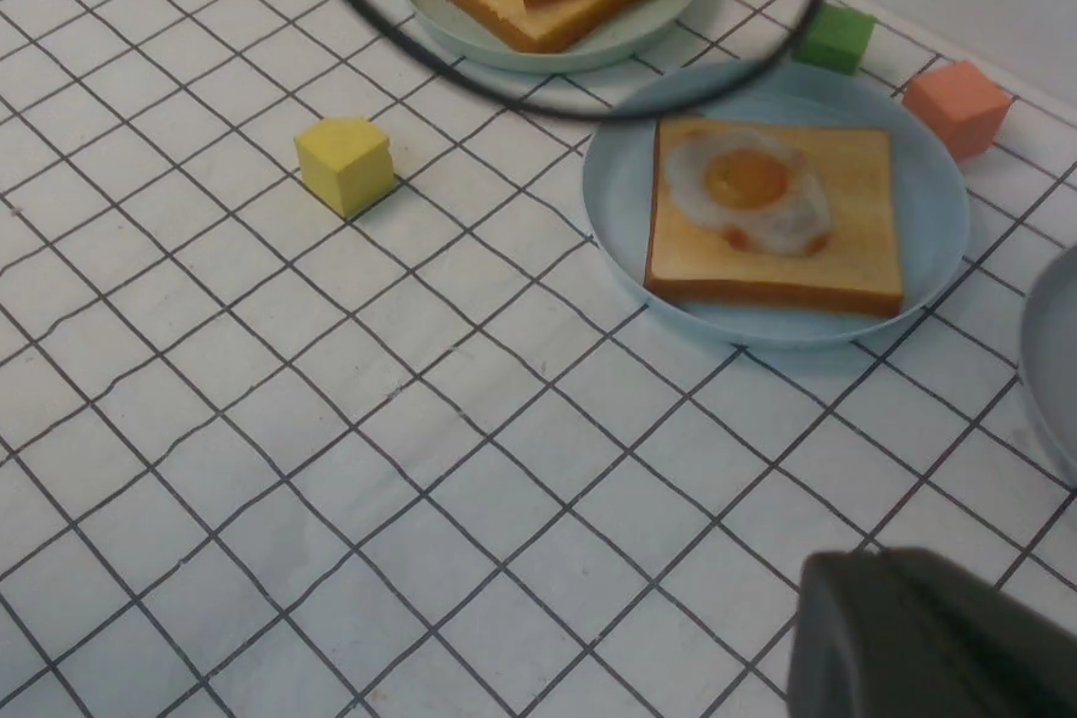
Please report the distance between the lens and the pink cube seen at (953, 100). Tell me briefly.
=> The depth is 22.1 inches.
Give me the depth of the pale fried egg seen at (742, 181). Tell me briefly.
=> The pale fried egg seen at (742, 181) sits about 21.4 inches away.
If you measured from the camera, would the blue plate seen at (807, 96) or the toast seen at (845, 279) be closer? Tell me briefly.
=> I'd say the toast.
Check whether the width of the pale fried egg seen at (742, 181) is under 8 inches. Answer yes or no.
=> Yes
